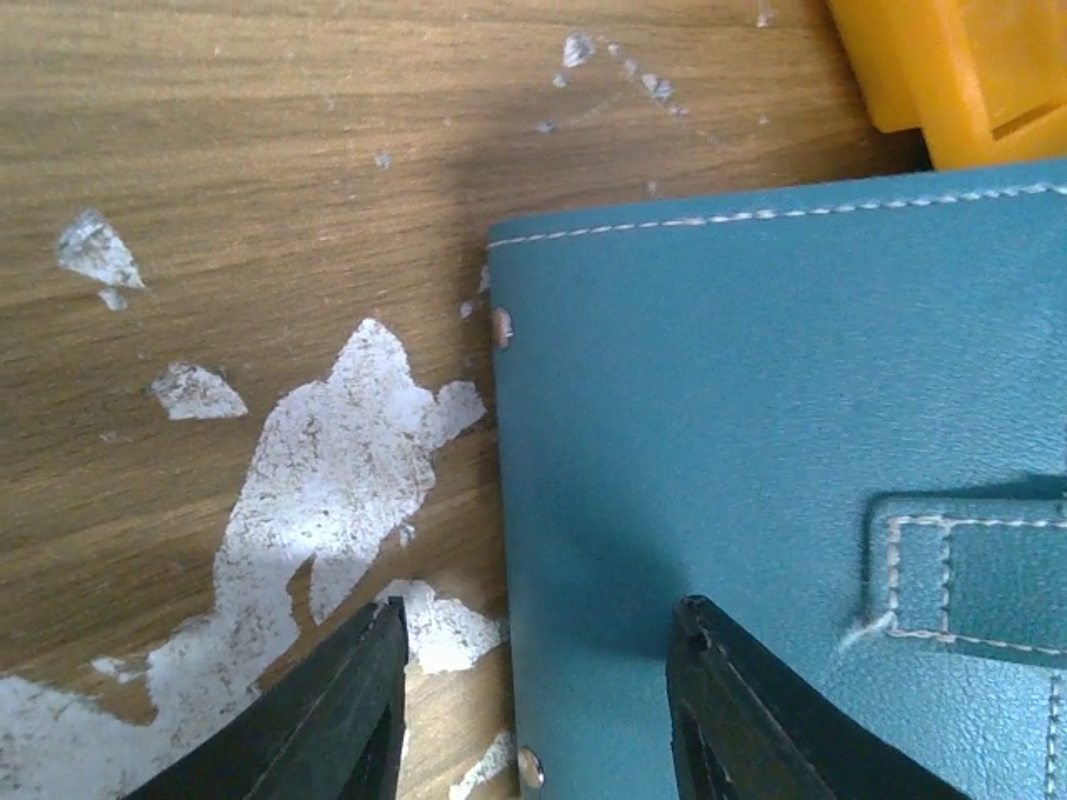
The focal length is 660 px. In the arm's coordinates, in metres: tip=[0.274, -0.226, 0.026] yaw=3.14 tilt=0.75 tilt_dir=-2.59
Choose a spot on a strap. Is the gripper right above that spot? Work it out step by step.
Strap: pixel (969, 574)
Going straight down, the gripper lands at: (467, 605)
Offset right in the picture ≈ 0.034 m
Offset up in the picture ≈ 0.014 m
Picture right, in the arm's axes = (cos(yaw), sin(yaw)) = (cos(3.14), sin(3.14)) = (-1.000, 0.002)
Picture up, in the arm's axes = (-sin(yaw), cos(yaw)) = (-0.002, -1.000)
Move = offset right × picture right + offset up × picture up = 0.034 × (-1.000, 0.002) + 0.014 × (-0.002, -1.000) = (-0.034, -0.014) m
Goal = tip + move = (0.274, -0.226) + (-0.034, -0.014) = (0.240, -0.240) m
Distance to move = √((-0.034)² + (-0.014)²) = 0.037 m
Lined up (within 0.02 m)? 0.037 ≥ 0.02, so no
